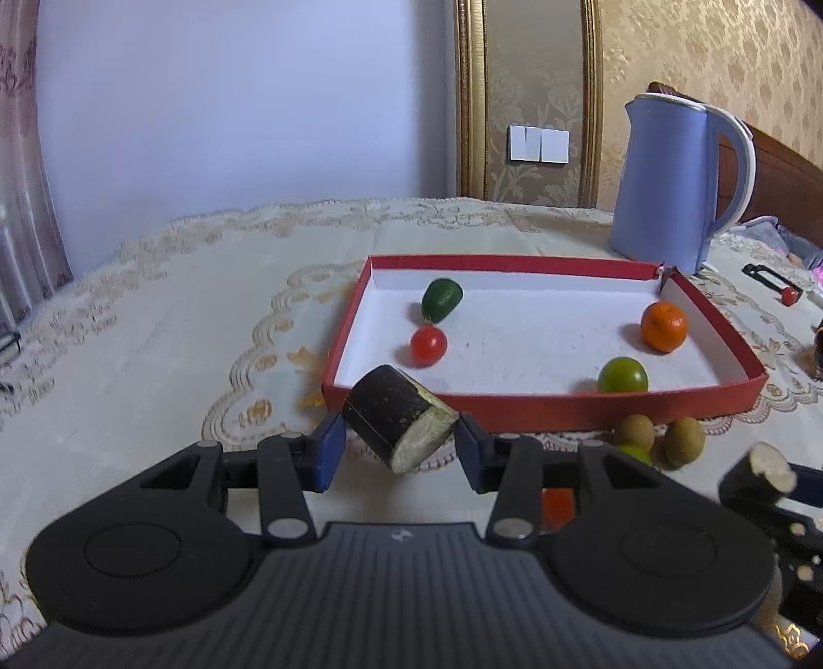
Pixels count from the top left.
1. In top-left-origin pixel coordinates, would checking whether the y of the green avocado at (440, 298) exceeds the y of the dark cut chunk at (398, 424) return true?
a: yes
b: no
b
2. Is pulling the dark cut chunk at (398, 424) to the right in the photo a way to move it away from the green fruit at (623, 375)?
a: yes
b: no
b
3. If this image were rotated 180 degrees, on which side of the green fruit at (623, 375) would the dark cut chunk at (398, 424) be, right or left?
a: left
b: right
b
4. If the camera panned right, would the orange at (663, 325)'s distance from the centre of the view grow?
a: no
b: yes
a
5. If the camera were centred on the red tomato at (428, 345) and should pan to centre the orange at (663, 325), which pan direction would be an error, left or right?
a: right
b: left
b
